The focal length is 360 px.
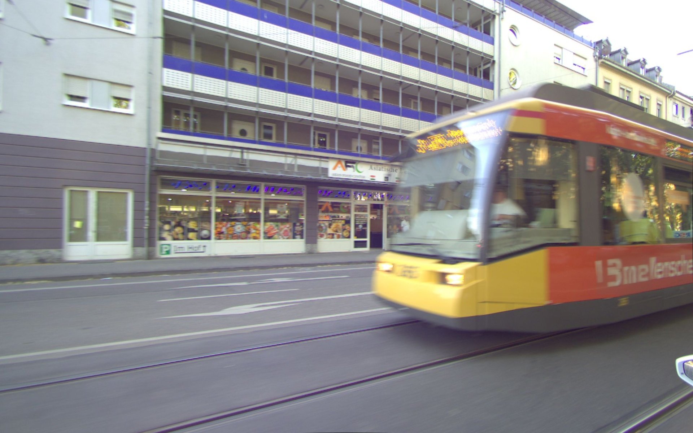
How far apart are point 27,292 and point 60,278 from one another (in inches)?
55.5

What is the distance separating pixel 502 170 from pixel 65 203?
1354cm

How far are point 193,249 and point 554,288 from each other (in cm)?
1276

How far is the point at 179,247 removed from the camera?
44.4 feet

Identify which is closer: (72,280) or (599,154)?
(599,154)

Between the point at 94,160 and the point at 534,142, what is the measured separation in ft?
44.3

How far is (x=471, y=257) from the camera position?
4355 millimetres

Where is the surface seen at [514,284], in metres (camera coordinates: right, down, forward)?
(1.90, 0.73, 4.10)

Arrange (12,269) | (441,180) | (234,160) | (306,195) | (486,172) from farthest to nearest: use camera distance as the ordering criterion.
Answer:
(306,195) > (234,160) > (12,269) > (441,180) > (486,172)

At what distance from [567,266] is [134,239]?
1324cm

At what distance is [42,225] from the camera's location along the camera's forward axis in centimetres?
1138

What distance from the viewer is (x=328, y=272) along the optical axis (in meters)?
11.8

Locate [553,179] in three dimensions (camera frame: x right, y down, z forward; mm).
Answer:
(2531, -465, 4390)

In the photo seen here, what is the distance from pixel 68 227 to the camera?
11.8 metres

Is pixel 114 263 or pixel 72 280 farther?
pixel 114 263

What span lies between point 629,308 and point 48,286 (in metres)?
12.5

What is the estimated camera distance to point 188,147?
1358cm

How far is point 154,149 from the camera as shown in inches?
503

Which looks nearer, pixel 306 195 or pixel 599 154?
pixel 599 154

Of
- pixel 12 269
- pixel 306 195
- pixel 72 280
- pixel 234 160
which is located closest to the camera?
pixel 72 280

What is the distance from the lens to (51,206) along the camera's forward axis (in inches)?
454

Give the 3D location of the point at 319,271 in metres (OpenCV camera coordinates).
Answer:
(-1.02, 1.75, 12.32)

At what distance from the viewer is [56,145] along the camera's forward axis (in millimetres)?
11557
